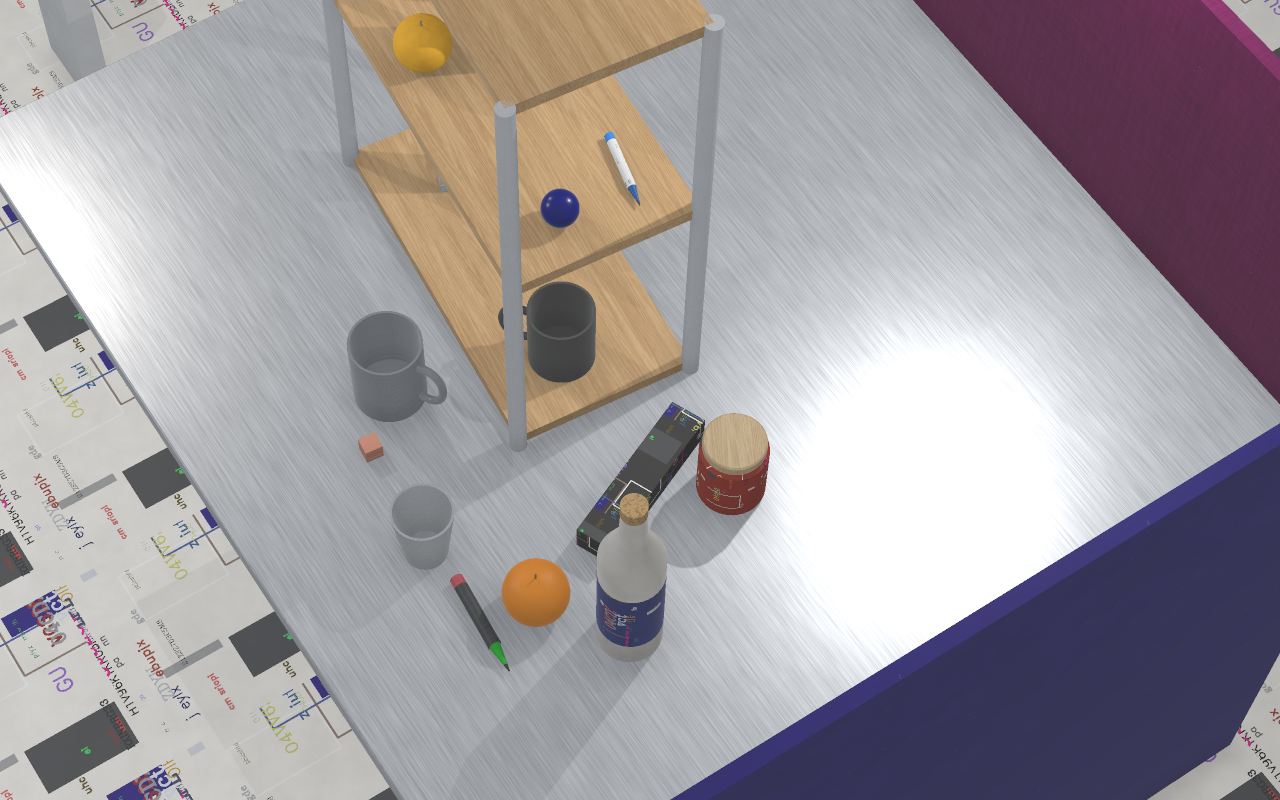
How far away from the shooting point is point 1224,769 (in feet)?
12.210

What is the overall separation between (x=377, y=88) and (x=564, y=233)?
0.615 metres

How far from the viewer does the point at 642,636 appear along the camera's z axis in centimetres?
288.4

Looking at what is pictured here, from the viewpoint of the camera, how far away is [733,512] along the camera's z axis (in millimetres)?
3022

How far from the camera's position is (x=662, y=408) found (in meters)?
3.107

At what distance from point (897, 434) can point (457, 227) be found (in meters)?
0.602

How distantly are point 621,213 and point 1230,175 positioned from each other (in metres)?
0.712

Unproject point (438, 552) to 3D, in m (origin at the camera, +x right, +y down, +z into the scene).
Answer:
(-0.229, 0.173, 2.954)

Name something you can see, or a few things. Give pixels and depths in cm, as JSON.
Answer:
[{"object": "jar", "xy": [732, 464], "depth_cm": 294.4}, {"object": "bottle", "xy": [631, 585], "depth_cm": 277.4}]

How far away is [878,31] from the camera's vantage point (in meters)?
3.408

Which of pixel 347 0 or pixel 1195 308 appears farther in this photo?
pixel 1195 308

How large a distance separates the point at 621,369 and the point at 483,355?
16.7 cm

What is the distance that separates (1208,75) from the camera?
2917 millimetres

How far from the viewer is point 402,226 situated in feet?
10.545

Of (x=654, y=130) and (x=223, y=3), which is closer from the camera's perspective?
(x=654, y=130)

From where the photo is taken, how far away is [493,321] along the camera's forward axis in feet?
10.320

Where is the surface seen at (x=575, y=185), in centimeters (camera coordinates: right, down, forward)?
(-7.1, -23.6, 286.1)

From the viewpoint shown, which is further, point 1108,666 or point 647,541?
point 1108,666
